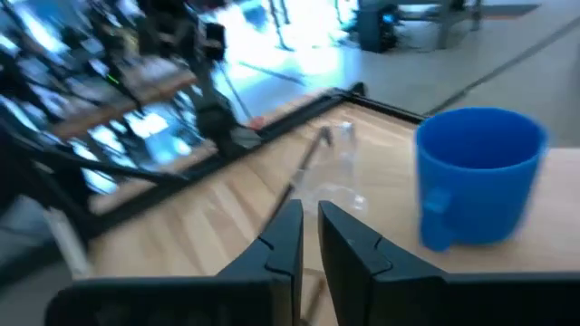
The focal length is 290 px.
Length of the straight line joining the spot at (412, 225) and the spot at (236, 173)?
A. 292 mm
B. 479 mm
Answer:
B
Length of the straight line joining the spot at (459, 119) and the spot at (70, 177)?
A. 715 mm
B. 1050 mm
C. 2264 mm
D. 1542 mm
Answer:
A
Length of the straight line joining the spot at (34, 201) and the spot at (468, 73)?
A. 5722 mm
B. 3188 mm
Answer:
B
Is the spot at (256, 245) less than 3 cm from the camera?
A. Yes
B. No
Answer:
B
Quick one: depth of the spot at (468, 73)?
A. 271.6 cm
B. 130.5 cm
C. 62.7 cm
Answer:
A
